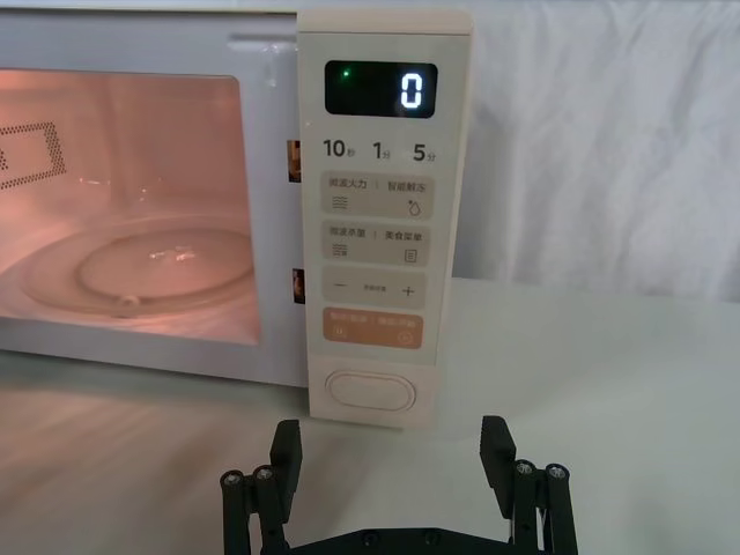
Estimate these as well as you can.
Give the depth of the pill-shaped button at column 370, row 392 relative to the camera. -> Roughly 0.288 meters
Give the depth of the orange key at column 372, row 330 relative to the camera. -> Roughly 0.268 meters
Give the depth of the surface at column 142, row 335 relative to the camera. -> Roughly 0.332 meters
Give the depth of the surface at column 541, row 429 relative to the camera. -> Roughly 0.320 meters
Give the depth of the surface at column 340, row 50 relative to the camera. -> Roughly 0.207 meters
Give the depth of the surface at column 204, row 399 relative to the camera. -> Roughly 0.334 meters
